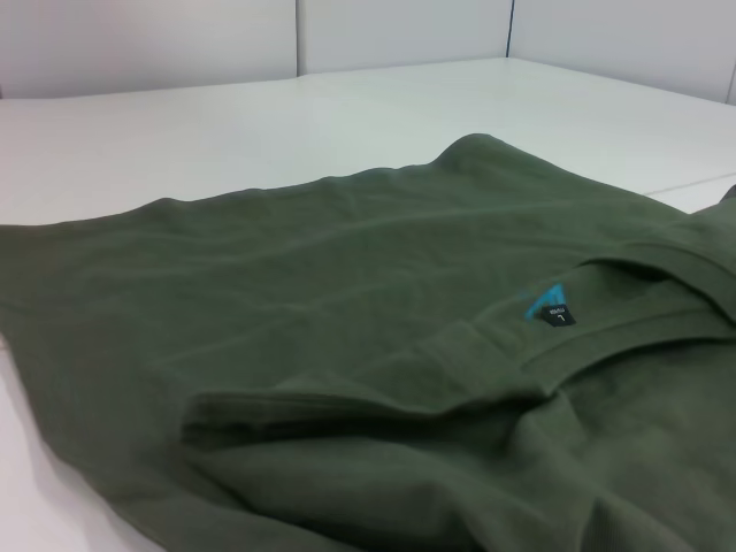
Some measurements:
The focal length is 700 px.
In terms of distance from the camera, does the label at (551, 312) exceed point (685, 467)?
yes
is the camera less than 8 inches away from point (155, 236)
no
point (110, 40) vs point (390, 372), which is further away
point (110, 40)
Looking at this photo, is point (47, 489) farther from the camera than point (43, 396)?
no
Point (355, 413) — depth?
12.0 inches
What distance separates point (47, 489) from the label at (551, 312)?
10.2 inches
